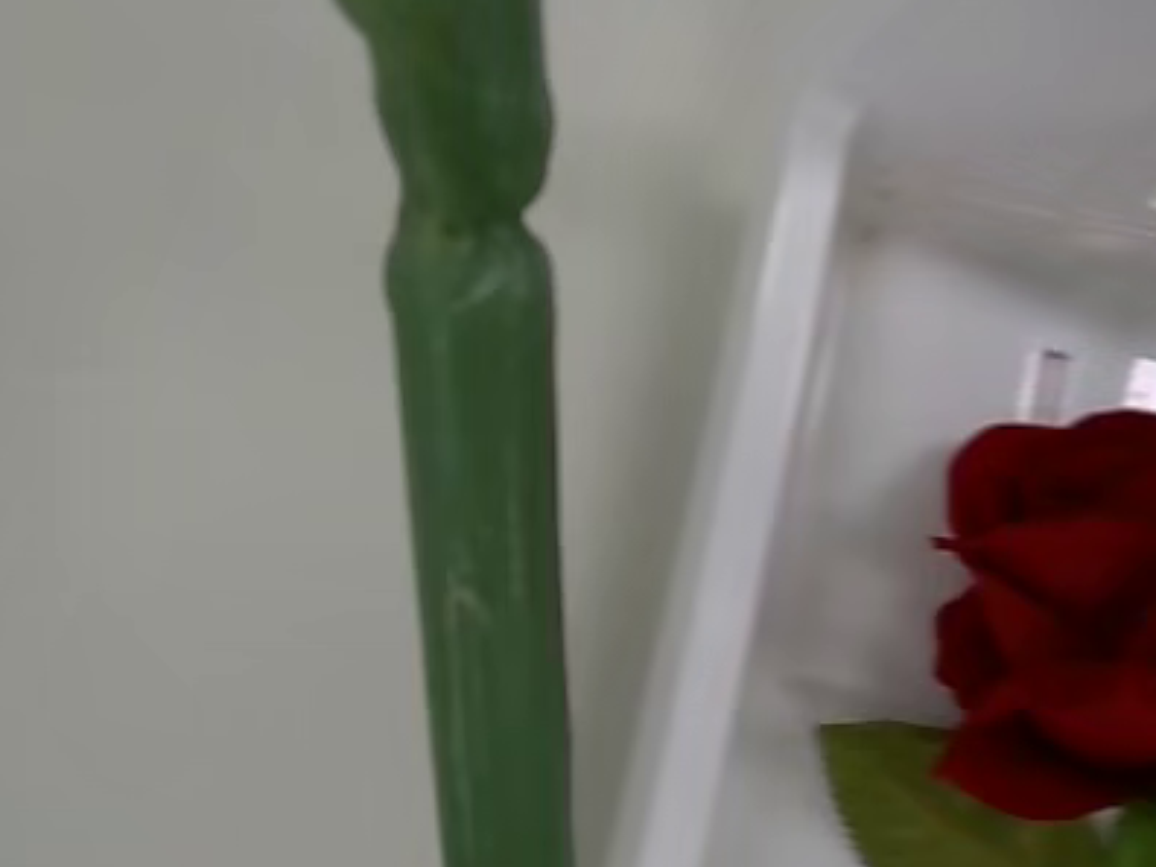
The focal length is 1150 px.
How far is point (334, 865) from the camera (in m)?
0.271
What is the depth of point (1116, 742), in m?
0.199
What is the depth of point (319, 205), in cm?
28.6
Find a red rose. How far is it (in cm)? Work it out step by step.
Location: (1101, 617)
Edges: (1088, 418), (1088, 810)
Span in pixels = 810 - 418 = 392 px
True span ~ 7.5 cm
Distance = focal length * true span / span in pixels = 1150 * 7.5 / 392 = 22.0 cm
